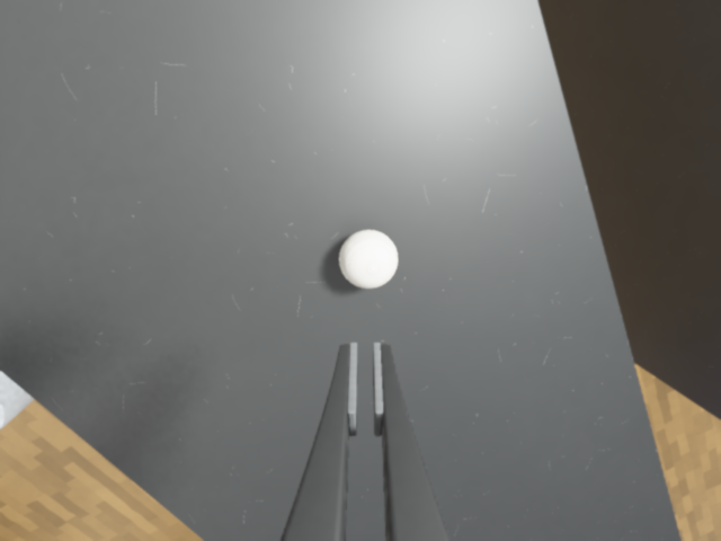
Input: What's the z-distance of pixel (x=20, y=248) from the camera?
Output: Estimated at 0.315 metres.
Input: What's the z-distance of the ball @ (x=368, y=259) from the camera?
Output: Estimated at 0.305 metres.
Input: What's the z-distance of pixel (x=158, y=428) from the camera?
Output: Estimated at 0.399 metres.
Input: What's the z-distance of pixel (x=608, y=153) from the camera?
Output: Estimated at 0.674 metres.
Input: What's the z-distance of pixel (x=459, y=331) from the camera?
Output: Estimated at 0.410 metres.
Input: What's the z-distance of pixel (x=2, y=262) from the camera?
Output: Estimated at 0.317 metres.
